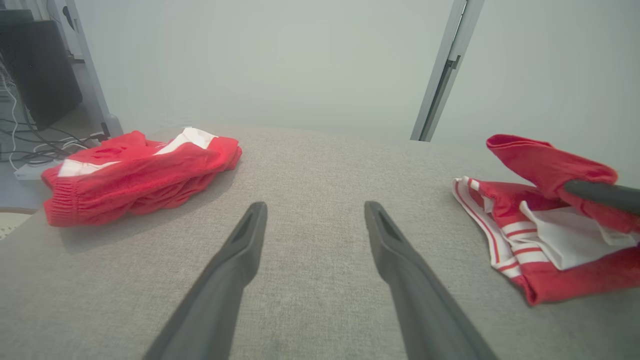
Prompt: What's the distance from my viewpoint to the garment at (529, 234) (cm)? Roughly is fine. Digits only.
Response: 22

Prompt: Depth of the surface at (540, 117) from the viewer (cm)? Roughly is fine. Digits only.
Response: 70

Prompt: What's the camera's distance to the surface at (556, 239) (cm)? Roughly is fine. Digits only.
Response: 20

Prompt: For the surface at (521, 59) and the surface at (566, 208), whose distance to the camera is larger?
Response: surface at (521, 59)

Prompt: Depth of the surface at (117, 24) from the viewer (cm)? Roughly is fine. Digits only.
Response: 61

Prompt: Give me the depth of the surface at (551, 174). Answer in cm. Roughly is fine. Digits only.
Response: 21

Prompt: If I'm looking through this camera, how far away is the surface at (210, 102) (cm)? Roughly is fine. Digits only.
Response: 73

